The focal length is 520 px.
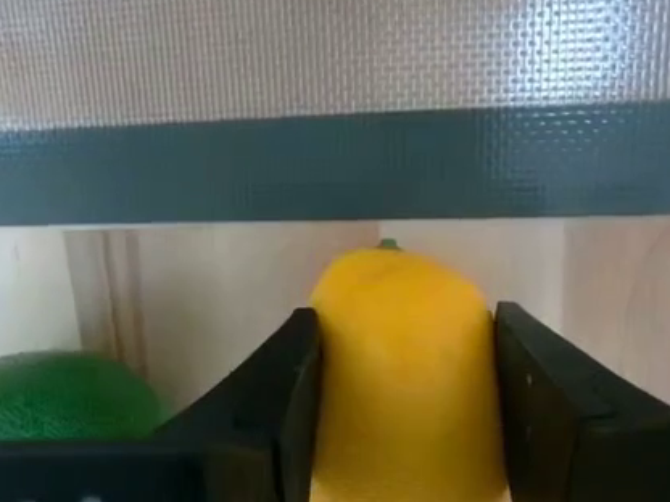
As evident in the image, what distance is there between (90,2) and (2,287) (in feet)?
0.266

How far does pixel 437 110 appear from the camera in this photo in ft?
0.390

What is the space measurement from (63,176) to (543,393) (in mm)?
123

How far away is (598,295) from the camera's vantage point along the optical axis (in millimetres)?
126

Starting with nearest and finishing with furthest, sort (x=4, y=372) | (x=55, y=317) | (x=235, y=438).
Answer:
1. (x=235, y=438)
2. (x=4, y=372)
3. (x=55, y=317)

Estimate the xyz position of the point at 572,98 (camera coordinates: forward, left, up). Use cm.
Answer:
(11.5, -5.3, 3.4)

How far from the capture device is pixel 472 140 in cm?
12.0

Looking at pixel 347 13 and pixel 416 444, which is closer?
pixel 416 444

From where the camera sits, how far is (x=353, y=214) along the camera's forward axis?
0.419 ft

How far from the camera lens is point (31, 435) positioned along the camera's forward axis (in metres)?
0.101

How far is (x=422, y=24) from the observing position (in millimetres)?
115

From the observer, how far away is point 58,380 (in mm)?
111

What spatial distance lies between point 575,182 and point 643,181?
1.5 cm

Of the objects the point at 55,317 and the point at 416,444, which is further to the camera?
the point at 55,317

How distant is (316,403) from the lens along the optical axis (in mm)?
89

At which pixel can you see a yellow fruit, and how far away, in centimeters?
(398,296), 9.2 centimeters

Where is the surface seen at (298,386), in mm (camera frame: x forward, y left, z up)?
(74, 5, -19)
